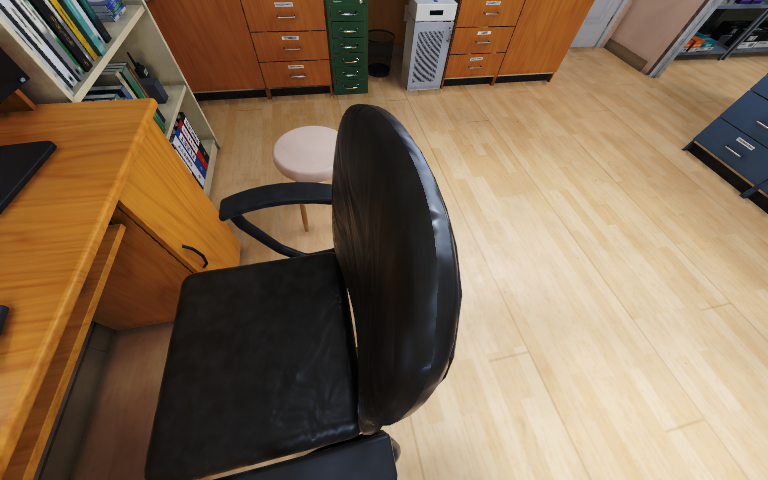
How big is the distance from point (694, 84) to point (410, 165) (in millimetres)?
4191

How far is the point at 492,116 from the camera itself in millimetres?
2227

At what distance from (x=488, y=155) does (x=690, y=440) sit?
1.690 meters

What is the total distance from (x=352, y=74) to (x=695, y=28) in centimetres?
307.1

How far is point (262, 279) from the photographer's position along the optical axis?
77.1 cm

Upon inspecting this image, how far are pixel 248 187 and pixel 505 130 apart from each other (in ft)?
6.232

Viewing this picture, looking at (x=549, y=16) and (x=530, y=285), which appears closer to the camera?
(x=530, y=285)

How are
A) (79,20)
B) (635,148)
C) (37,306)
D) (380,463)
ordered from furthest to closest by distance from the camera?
(635,148)
(79,20)
(37,306)
(380,463)

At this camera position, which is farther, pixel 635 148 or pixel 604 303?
pixel 635 148

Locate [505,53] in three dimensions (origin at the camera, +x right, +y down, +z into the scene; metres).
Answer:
(1.011, -1.552, 2.280)

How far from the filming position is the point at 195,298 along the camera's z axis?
0.730 metres

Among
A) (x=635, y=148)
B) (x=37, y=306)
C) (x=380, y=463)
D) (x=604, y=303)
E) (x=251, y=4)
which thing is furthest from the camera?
(x=635, y=148)

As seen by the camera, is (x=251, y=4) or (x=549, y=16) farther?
(x=549, y=16)

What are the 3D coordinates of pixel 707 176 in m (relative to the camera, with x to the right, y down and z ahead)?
(2.296, -0.451, 1.944)

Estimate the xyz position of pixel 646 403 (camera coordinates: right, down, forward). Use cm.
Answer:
(106.4, 66.3, 111.1)

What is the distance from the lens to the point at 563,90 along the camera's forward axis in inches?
99.74

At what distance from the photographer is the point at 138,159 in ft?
2.384

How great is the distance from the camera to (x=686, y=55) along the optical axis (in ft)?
10.343

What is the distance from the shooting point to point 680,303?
1.372 meters

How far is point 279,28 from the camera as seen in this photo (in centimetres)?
181.9

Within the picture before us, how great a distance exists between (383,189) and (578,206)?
1.842 metres

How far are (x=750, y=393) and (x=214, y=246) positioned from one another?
2305mm

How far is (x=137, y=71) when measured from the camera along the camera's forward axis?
1.327 m
